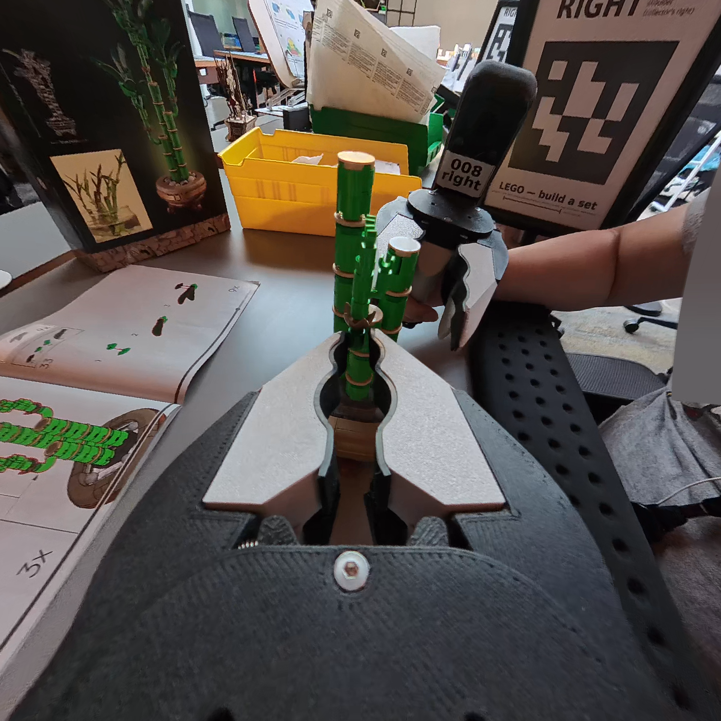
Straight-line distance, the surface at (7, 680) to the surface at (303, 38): 1.596 metres.
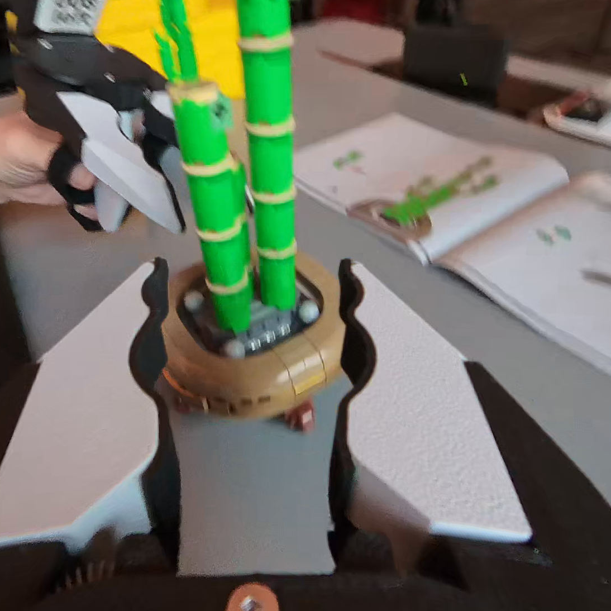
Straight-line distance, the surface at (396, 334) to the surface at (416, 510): 0.042 metres.
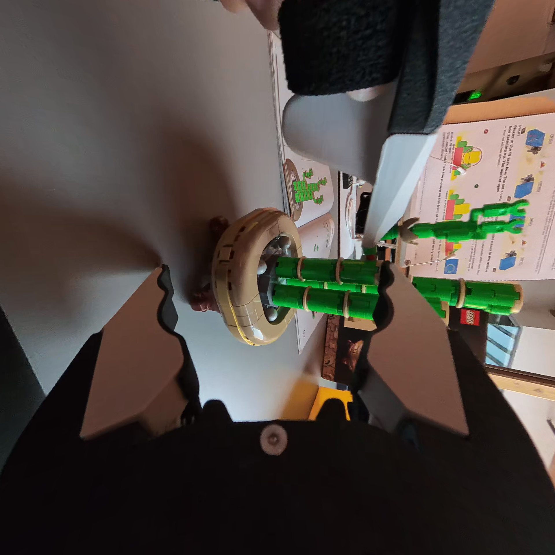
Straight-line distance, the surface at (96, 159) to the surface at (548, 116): 0.620 metres.
